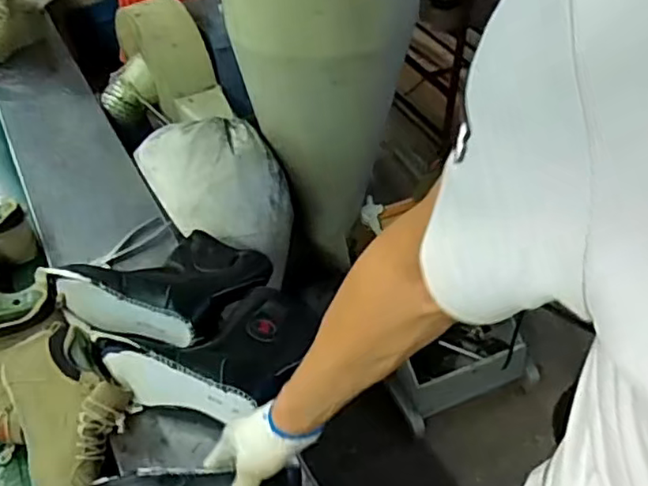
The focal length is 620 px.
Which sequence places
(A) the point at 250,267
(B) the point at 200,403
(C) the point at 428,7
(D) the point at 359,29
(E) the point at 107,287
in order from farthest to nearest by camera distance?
(C) the point at 428,7 → (D) the point at 359,29 → (A) the point at 250,267 → (E) the point at 107,287 → (B) the point at 200,403

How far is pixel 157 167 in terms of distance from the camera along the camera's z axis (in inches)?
51.02

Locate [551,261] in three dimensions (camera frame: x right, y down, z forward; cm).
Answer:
(8.5, 0.7, 23.9)

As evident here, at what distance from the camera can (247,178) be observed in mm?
1291

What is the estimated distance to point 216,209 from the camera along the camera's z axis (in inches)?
49.13

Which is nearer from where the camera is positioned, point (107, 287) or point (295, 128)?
point (107, 287)

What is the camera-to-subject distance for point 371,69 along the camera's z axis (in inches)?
48.95

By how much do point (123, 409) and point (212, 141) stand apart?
2.061ft

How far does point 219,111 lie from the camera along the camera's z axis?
148.0 centimetres

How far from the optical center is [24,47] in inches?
67.05

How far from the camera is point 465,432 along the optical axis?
5.160ft

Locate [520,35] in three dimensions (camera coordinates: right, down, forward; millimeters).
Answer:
(70, -74, 230)

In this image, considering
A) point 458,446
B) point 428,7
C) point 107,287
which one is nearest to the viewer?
point 107,287

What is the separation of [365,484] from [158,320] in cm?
77.4

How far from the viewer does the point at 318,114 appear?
4.044 feet

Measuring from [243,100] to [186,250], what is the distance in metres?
0.650

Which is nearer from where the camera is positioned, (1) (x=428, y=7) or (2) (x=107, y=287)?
(2) (x=107, y=287)

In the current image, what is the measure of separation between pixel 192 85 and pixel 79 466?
99.1 cm

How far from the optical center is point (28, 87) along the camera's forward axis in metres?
1.650

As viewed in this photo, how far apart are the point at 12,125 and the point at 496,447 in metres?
1.408

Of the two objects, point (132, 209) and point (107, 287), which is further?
point (132, 209)

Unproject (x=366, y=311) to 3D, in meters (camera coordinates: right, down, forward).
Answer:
(0.034, 0.055, 0.502)

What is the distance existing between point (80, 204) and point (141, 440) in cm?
54.6
